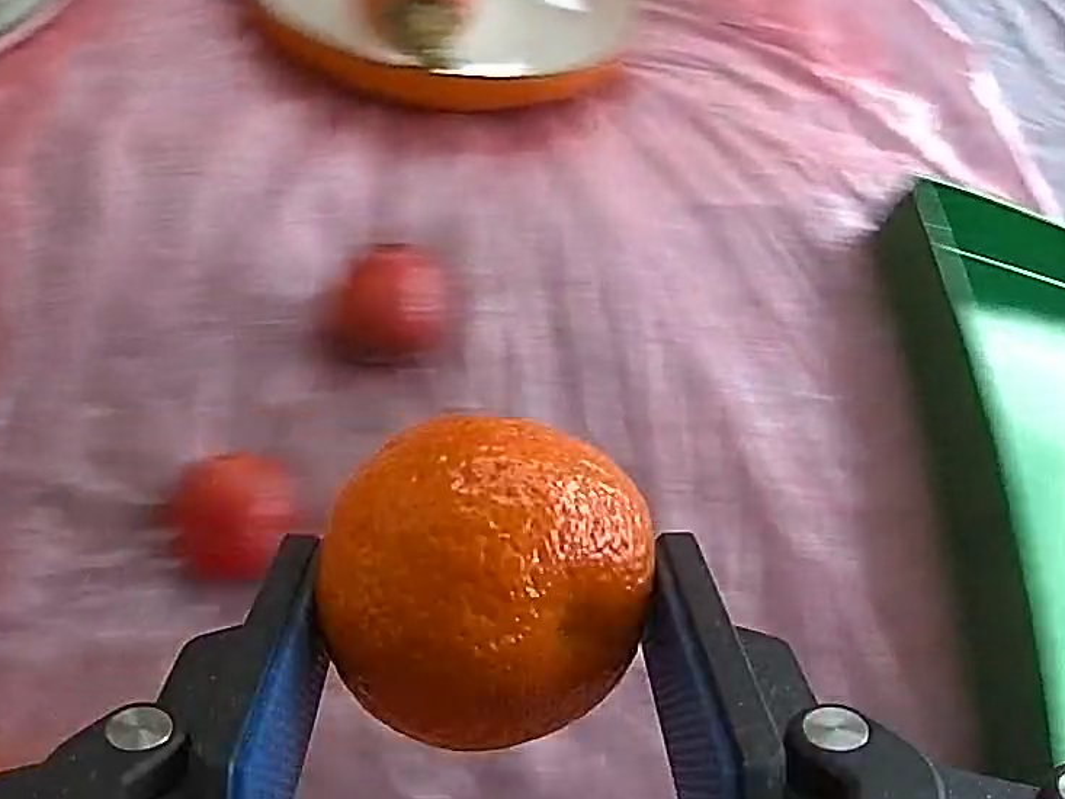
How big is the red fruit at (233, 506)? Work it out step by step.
Physical size ~ 3.1 cm
Opposite edges: (233, 453), (233, 580)
Size in the image = 580 - 453 = 127 px
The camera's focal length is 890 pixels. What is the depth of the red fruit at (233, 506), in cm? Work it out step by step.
Depth = focal length * physical size / size in the image = 890 * 3.1 / 127 = 21.7 cm
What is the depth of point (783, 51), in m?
0.398
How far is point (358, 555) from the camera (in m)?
0.100
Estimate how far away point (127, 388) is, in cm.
23.2
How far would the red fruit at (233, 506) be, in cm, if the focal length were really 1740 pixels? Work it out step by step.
Depth = focal length * physical size / size in the image = 1740 * 3.1 / 127 = 42.5 cm
